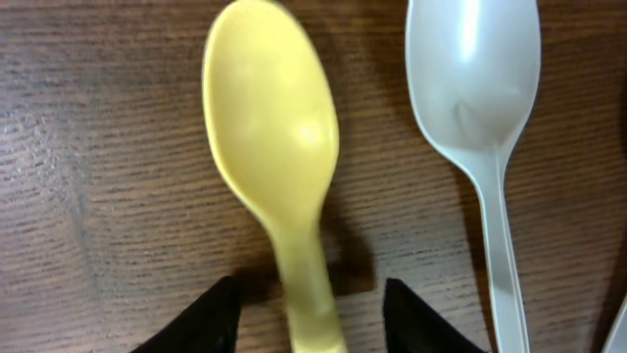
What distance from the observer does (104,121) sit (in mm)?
84

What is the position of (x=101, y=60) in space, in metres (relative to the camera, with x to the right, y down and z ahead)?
(-0.054, -0.030, 0.081)

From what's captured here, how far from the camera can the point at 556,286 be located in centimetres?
11.4

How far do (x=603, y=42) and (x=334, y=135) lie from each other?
0.091 metres

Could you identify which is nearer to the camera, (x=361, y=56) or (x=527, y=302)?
(x=361, y=56)

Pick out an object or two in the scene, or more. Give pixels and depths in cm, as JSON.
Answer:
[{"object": "white spoon", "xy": [474, 88], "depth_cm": 9.0}, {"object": "yellow spoon", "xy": [271, 147], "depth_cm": 8.4}]

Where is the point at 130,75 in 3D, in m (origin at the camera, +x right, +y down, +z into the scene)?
(-0.047, -0.026, 0.083)

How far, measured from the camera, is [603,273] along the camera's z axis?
116mm

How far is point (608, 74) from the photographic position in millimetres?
101

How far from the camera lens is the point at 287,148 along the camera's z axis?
0.276 ft

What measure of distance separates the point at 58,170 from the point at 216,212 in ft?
0.141

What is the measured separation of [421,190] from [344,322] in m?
0.050

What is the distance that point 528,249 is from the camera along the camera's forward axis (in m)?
0.109

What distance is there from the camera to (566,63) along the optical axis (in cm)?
9.8

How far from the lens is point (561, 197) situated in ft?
0.351

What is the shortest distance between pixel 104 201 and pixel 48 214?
15mm

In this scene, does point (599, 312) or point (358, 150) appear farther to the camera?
point (599, 312)
